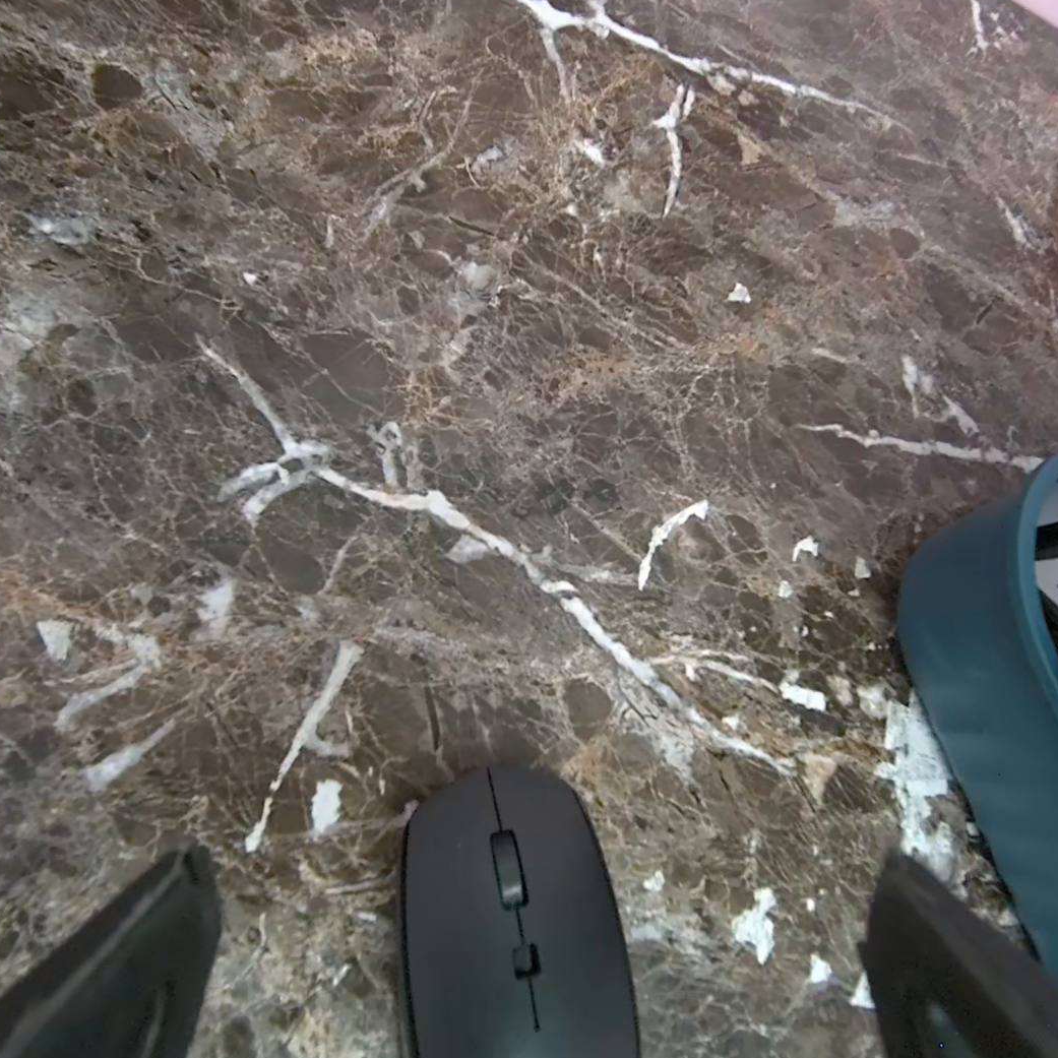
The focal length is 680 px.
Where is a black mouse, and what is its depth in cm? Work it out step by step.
Location: (520, 1014)
Edges: (399, 943), (623, 939)
Size in pixels = √((623 - 399)² + (943 - 939)²) = 224 px
Actual size ≈ 5.5 cm
Depth = focal length × actual size / size in pixels = 680 × 5.5 / 224 = 16.7 cm
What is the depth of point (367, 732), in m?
0.195
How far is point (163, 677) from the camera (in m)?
0.185
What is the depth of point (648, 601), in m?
0.231
